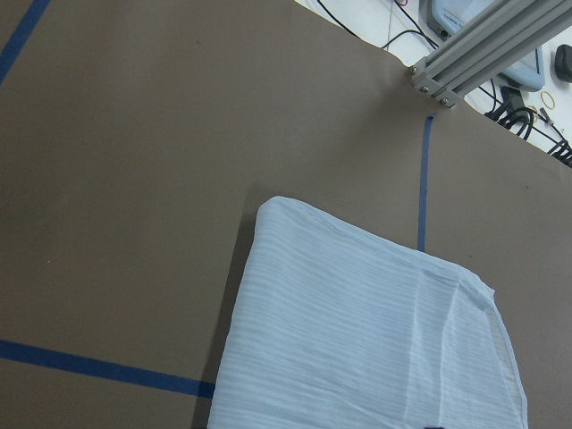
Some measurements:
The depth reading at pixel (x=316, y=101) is 17 inches.
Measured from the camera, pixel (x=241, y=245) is 13 inches away.
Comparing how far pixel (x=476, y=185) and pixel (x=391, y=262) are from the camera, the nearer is pixel (x=391, y=262).
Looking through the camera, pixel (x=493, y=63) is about 18 inches away.
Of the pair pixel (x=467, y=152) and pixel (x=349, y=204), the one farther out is pixel (x=467, y=152).
